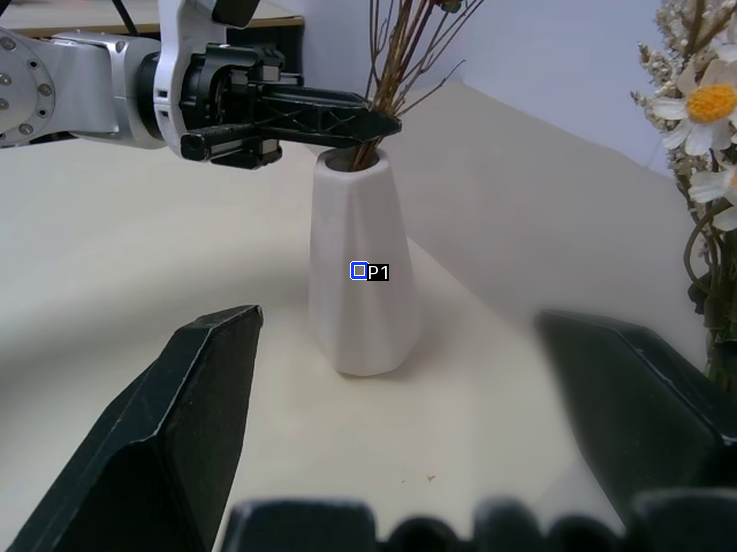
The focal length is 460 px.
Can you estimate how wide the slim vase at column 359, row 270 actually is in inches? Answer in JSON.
{"value_in": 2.5}

